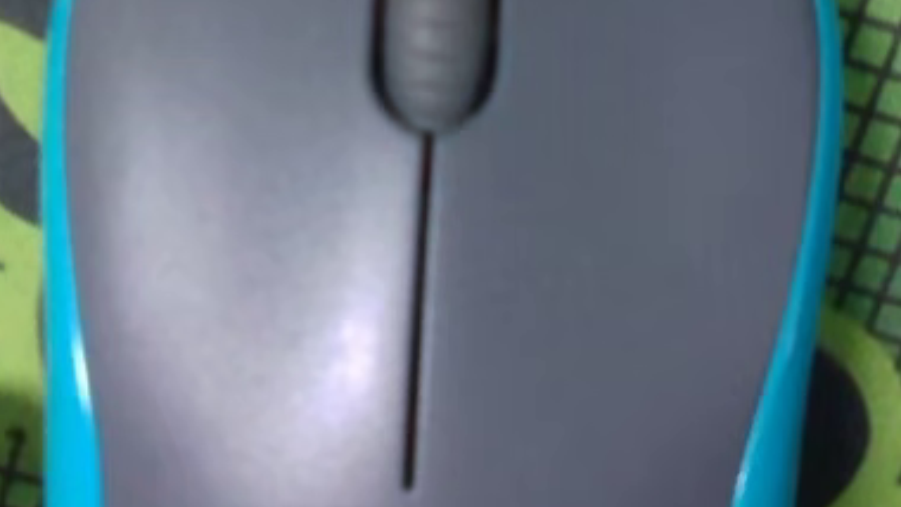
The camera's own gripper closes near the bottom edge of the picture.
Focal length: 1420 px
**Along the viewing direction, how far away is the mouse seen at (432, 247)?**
About 0.099 meters

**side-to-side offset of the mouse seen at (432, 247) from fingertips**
0.001 meters to the left

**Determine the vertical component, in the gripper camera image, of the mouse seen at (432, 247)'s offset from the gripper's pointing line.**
0.029 meters up

